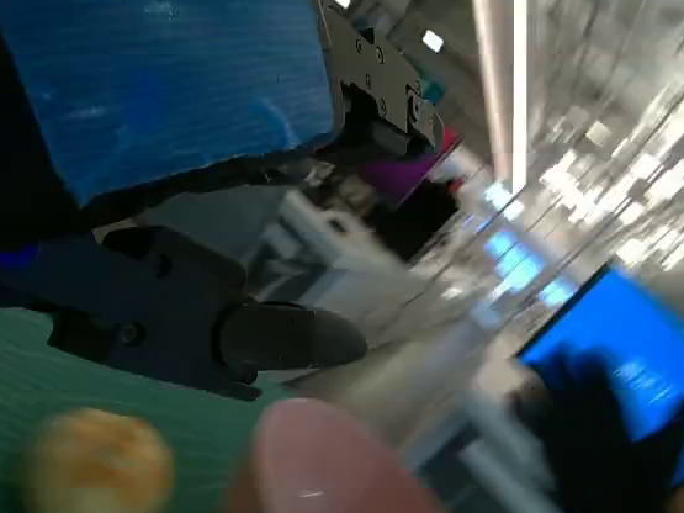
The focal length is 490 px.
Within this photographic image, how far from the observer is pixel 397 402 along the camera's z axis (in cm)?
263.3

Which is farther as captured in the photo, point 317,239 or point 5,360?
point 317,239

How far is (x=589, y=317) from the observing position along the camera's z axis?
1.194 metres

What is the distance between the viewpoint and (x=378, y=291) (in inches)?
79.97

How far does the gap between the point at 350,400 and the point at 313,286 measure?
91.8cm

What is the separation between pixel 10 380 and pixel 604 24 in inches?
166.11

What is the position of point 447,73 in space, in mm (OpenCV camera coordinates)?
(979, -1685, 4500)

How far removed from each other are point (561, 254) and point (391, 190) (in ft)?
11.321

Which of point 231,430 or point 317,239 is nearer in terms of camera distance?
point 231,430

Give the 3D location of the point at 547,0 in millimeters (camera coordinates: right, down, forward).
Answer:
(1574, -1952, 3723)

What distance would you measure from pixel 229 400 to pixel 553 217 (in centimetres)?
473.2

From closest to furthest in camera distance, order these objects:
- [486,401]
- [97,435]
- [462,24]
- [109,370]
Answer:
[97,435]
[109,370]
[486,401]
[462,24]

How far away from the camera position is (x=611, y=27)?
11.429ft

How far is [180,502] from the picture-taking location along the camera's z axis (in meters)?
0.332

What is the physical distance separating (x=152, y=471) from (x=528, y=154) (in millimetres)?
5208

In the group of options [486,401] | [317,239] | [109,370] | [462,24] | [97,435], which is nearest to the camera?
[97,435]

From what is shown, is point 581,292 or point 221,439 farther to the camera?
point 581,292

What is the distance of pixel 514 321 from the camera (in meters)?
4.401

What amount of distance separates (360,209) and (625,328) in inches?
47.35

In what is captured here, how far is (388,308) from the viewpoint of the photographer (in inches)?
96.83

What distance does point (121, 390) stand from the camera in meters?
0.377

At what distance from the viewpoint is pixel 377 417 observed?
2.313 meters

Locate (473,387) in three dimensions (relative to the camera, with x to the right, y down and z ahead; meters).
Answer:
(0.320, 0.319, 1.157)
